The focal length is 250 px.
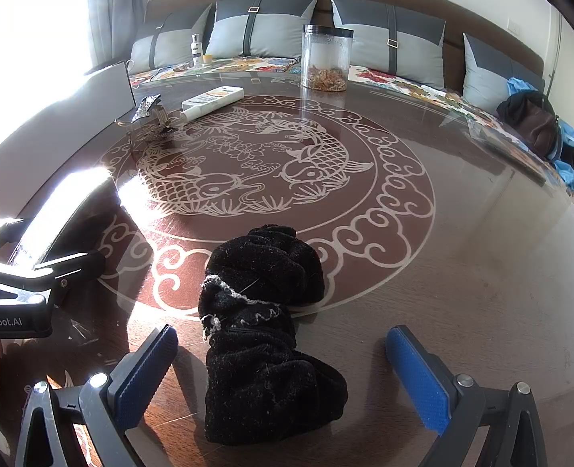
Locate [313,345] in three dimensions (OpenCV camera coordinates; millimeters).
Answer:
(13, 52, 107)

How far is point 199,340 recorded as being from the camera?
0.348ft

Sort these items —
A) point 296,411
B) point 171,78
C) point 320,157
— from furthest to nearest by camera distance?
point 171,78, point 320,157, point 296,411

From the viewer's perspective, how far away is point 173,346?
0.10 metres

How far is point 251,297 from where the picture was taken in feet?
0.30

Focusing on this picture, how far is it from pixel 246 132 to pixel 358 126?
131 mm

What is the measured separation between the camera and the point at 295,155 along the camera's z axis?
0.694 feet

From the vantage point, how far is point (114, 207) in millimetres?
162

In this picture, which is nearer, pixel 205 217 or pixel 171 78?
pixel 205 217

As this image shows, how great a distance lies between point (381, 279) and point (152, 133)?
29.8cm

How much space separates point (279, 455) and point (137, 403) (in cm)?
6.2

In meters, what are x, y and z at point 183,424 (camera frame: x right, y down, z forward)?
(-0.046, 0.084, 0.078)

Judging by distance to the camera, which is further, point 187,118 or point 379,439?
point 187,118

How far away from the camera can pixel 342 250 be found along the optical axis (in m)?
0.14

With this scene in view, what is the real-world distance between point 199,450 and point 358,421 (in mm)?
73

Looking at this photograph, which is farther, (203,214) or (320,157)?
(320,157)

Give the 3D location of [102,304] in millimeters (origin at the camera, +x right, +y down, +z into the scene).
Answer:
(-112, 40, 114)

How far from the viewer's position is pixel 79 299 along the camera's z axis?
11.4 cm

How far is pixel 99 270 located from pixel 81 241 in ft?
0.11

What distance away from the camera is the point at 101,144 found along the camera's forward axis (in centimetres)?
25.9

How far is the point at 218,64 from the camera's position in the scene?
883 mm

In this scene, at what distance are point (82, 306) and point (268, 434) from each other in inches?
5.35

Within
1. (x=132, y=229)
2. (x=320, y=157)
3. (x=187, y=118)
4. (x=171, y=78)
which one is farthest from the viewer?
(x=171, y=78)
